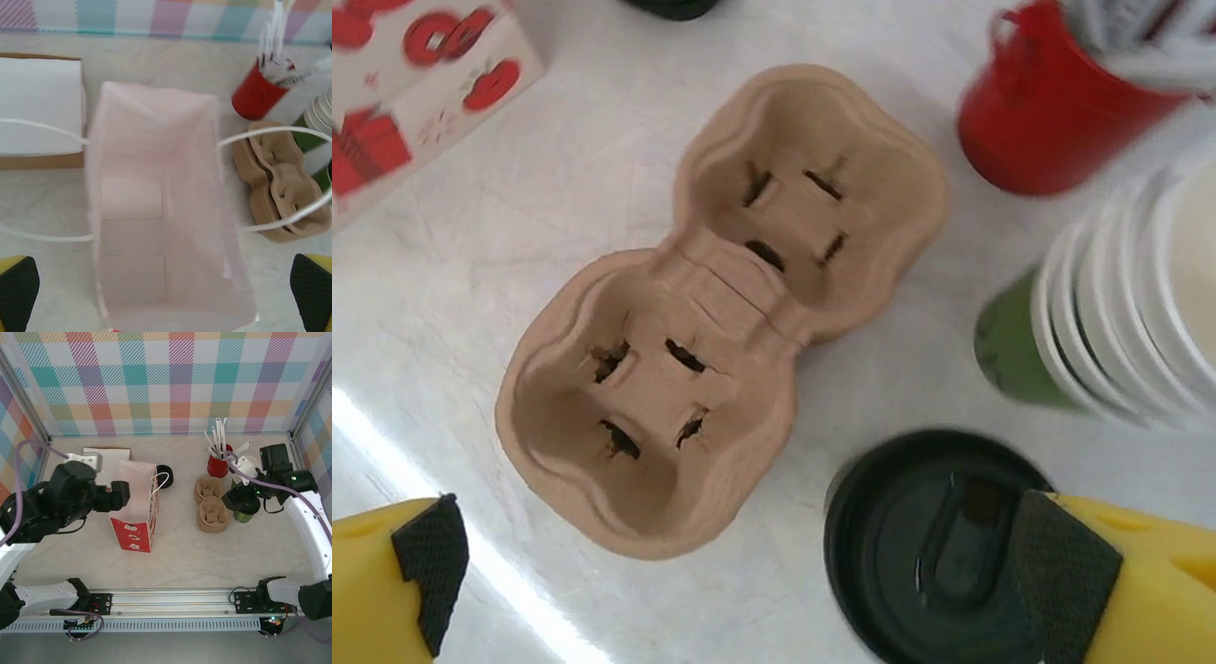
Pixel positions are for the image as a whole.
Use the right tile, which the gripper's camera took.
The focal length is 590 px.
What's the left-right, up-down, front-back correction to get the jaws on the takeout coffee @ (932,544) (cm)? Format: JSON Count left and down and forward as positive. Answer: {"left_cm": -6.6, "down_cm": 8.7, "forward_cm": 7.4}
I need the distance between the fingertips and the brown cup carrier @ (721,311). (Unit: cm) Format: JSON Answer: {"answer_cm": 14.5}
